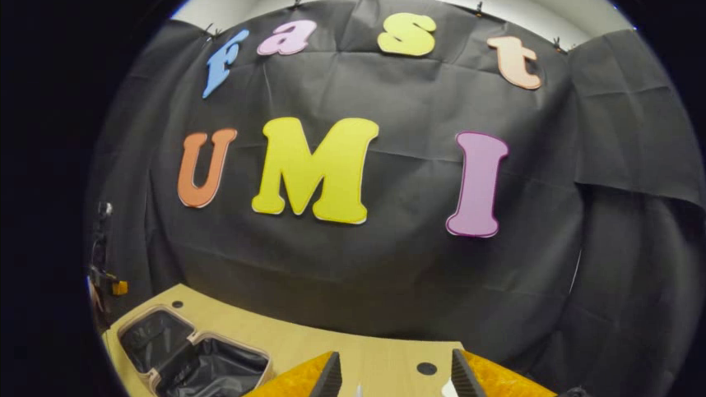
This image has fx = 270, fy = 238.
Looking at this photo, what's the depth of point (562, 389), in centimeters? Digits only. 52
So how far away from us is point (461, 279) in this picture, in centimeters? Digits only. 74
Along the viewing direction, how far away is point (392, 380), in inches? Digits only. 21
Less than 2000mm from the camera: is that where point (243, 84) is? yes
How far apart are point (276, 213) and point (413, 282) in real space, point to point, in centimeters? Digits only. 49
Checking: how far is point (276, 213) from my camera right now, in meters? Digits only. 0.84
